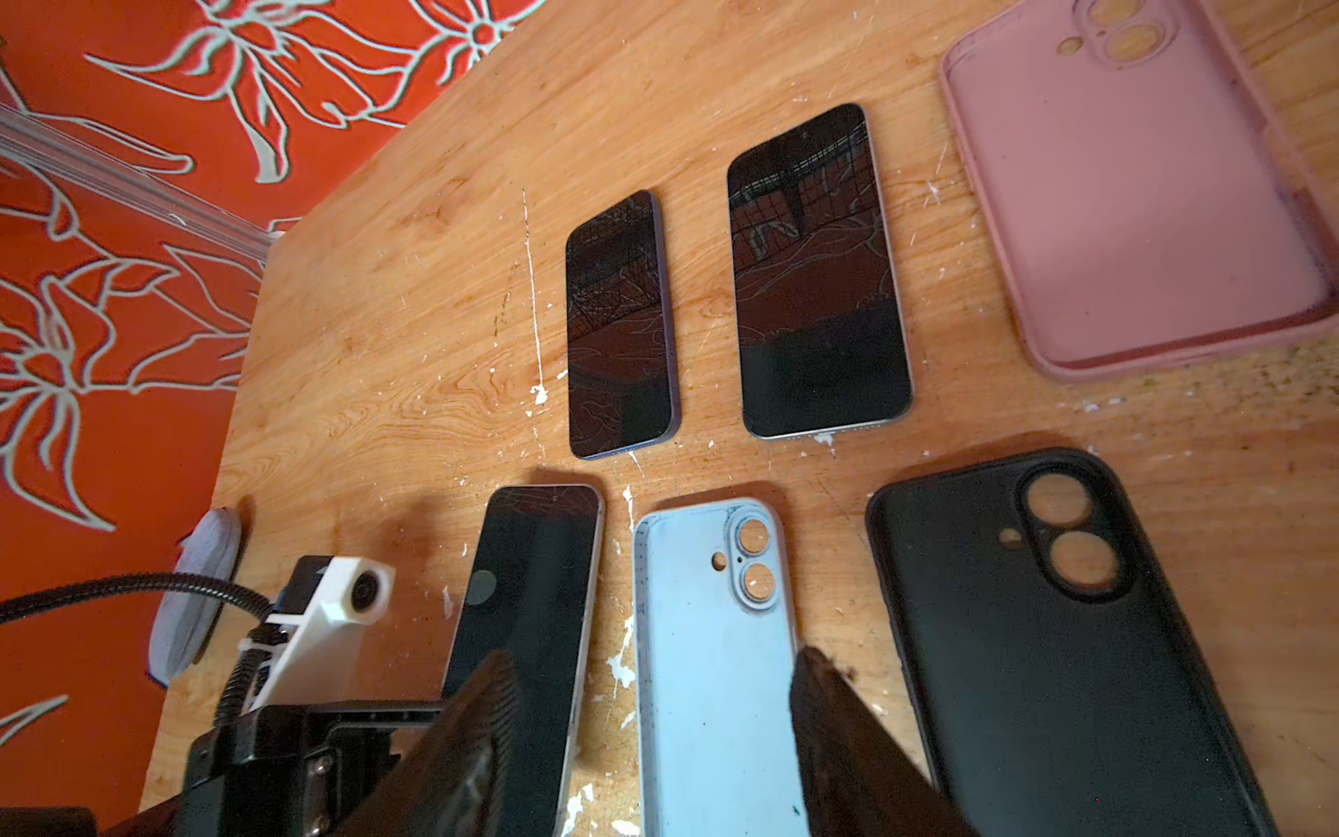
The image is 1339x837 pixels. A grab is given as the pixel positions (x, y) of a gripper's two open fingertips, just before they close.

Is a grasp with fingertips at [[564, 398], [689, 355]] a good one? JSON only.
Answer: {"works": true}

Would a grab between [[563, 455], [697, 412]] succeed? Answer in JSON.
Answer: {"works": false, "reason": "off_balance"}

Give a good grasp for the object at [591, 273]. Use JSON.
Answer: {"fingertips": [[562, 348], [686, 297]]}

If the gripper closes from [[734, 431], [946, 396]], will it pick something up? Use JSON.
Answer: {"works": false, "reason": "off_balance"}

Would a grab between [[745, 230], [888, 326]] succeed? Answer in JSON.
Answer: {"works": false, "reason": "too_narrow"}

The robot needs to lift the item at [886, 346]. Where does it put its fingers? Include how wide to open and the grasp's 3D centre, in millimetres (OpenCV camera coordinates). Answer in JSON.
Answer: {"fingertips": [[721, 300], [916, 239]], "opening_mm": 90, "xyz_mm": [73, -58, 222]}

